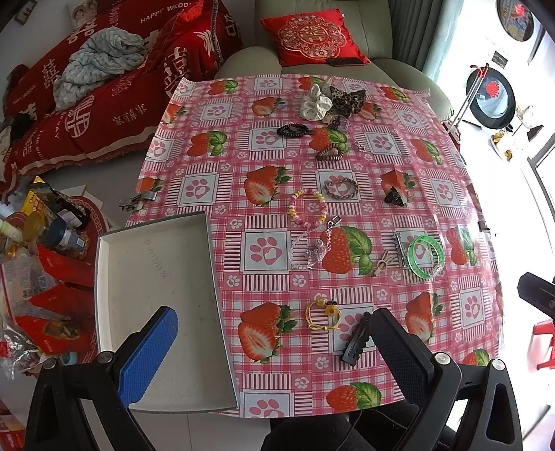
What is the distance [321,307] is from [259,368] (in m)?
0.125

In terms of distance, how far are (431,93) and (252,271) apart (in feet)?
3.172

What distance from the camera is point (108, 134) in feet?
3.160

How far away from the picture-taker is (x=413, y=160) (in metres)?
0.431

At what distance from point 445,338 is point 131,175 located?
146.7 cm

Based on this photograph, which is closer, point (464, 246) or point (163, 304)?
point (163, 304)

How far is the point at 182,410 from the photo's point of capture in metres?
0.218

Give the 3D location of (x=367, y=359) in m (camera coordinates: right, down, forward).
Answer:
(0.132, 0.190, 0.272)

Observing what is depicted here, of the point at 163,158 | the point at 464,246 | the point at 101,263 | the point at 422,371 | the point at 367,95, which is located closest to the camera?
the point at 422,371

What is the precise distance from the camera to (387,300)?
0.310 m

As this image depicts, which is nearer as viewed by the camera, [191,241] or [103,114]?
[191,241]

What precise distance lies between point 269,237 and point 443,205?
1.182 feet

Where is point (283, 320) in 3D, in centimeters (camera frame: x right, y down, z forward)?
(0.8, 13.3, 30.2)

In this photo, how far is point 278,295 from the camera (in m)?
0.318

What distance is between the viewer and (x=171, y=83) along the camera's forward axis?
0.805 metres

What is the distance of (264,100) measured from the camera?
20.54 inches

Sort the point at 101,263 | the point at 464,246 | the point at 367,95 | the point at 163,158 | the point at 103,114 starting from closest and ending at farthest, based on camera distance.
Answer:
the point at 101,263, the point at 464,246, the point at 163,158, the point at 367,95, the point at 103,114

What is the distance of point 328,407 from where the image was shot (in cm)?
24.1

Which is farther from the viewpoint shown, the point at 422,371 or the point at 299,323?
the point at 299,323

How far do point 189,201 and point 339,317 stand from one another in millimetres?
316

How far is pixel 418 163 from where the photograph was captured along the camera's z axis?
0.428m

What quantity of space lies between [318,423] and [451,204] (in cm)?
52.2

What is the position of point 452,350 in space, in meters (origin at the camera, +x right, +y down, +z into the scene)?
(0.301, 0.204, 0.262)
